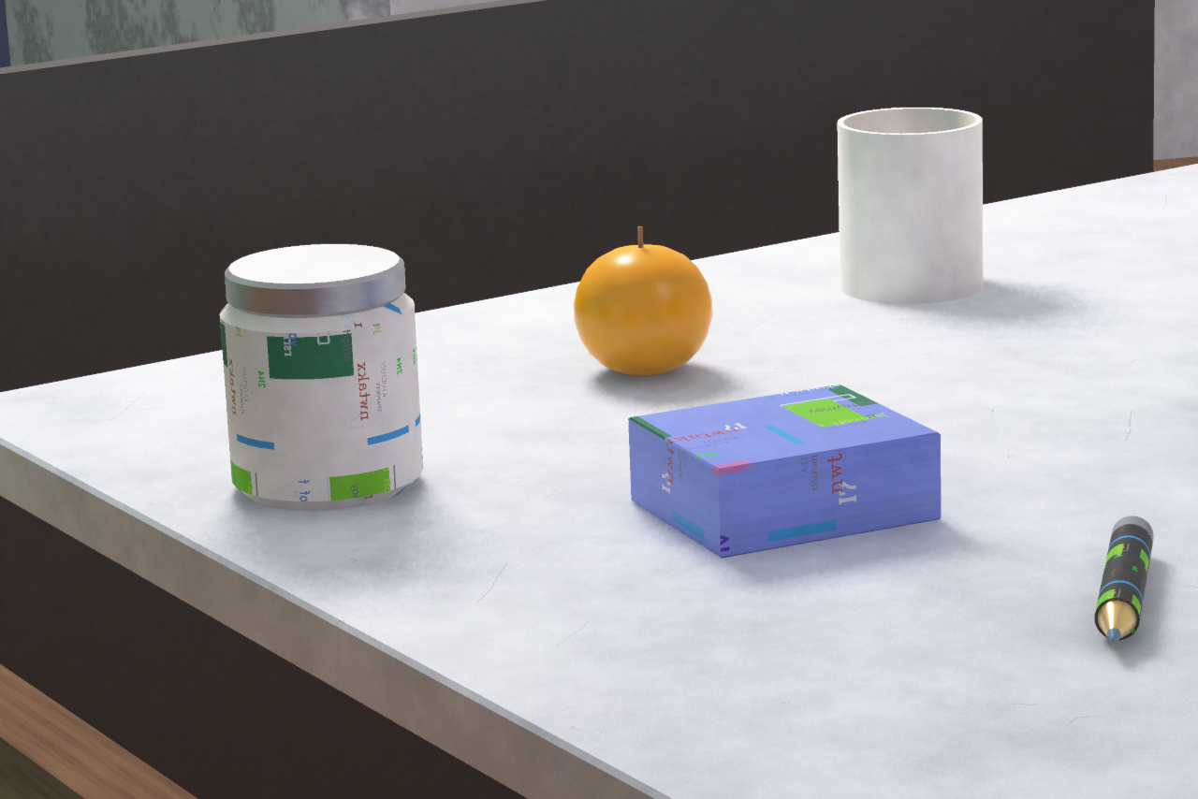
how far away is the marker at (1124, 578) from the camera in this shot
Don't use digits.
Four feet
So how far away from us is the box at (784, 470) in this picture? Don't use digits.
Four feet
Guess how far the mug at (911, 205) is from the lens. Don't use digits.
Five feet
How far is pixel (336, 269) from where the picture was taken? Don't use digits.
Four feet
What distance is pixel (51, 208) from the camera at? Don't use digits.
Six feet
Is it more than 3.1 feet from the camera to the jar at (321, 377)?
Yes
